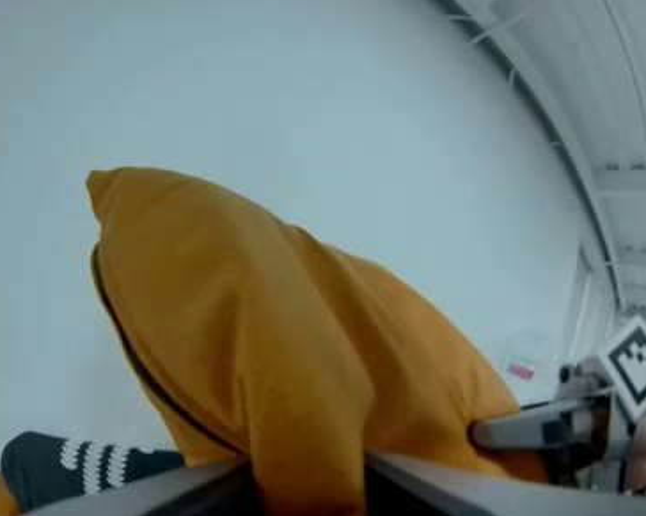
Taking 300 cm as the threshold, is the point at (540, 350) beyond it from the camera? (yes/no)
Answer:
no
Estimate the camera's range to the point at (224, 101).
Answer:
70.5 cm from the camera.
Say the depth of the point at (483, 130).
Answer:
127.8 cm or so.
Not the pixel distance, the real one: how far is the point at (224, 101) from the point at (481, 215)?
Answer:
approx 119.2 cm
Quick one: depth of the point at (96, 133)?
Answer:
Looks like 55.1 cm.
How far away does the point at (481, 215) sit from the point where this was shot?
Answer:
Approximately 125.8 cm.
